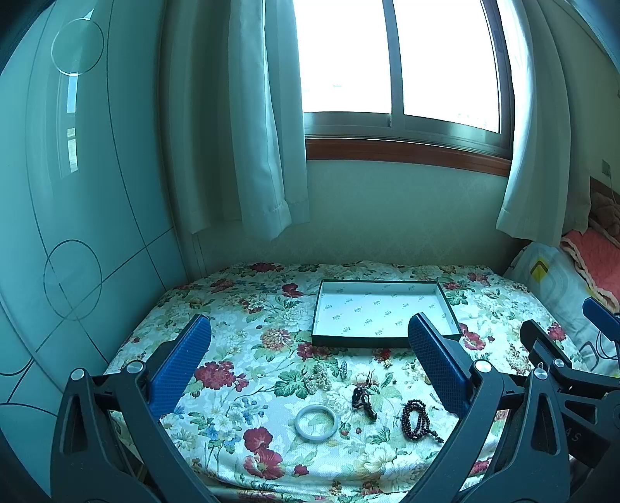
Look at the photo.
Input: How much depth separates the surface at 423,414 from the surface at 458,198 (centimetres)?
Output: 43.7 centimeters
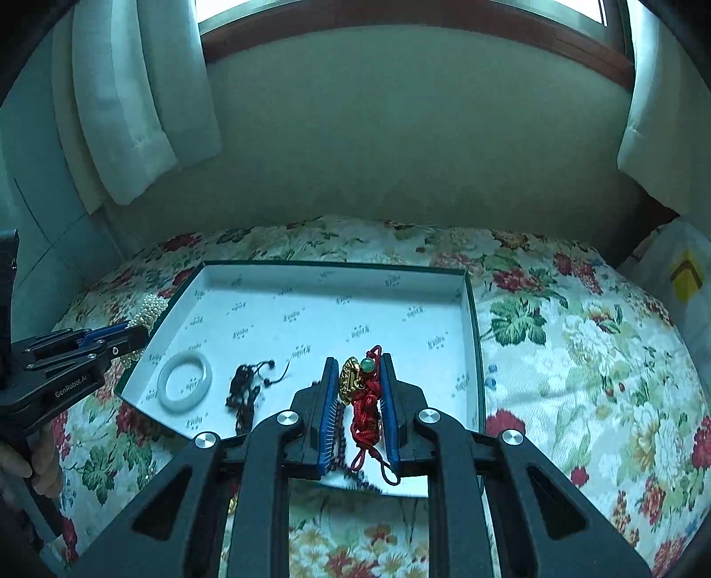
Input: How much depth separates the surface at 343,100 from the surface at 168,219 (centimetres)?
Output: 16.4 centimeters
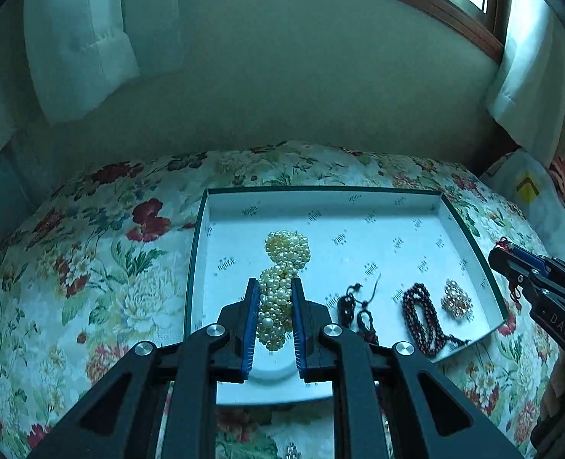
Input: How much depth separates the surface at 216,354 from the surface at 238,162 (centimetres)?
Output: 29.5 centimeters
